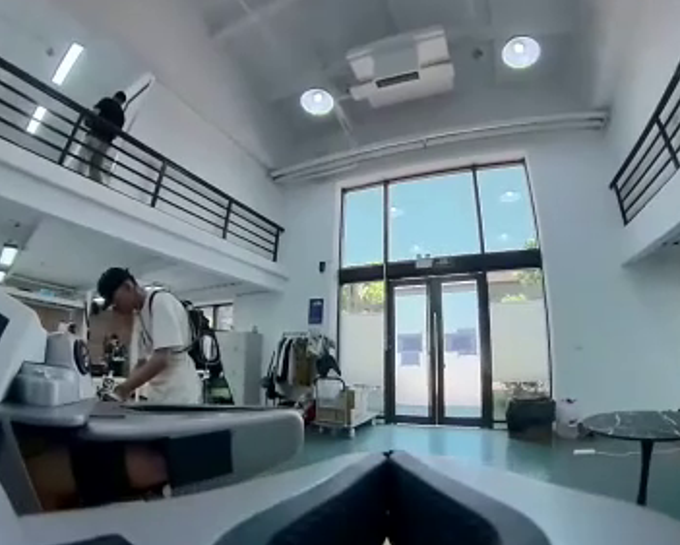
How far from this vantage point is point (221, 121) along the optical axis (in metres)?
4.494

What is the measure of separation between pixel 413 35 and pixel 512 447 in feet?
16.568

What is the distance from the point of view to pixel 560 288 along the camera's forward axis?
10.520ft

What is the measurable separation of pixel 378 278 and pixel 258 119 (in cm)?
354.8

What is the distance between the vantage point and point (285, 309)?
5.190 meters

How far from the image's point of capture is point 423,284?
4.417m

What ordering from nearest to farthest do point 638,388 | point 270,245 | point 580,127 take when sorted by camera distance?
point 638,388 → point 580,127 → point 270,245

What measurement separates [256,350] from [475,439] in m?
3.848

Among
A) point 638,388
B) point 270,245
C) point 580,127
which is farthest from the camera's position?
point 270,245

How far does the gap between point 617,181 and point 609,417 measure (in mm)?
3579

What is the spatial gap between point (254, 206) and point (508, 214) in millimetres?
4211

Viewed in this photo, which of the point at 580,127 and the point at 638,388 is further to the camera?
the point at 580,127

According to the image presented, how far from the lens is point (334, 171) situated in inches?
206.21

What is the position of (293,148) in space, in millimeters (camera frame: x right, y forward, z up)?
(-960, 5766, 2471)

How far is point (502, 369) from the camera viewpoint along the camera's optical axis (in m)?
3.510

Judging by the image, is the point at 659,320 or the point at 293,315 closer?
the point at 659,320

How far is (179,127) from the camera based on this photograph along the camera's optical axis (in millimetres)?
3987

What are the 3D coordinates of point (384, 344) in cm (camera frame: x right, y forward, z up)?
(68.0, 442.4, -111.7)

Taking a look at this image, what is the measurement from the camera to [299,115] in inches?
204.57

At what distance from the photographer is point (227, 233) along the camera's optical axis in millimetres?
4609

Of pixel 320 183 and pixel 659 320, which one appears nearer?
pixel 659 320

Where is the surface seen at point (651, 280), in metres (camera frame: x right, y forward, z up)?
(4.068, 2.578, 0.027)

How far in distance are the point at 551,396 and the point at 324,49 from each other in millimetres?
5895
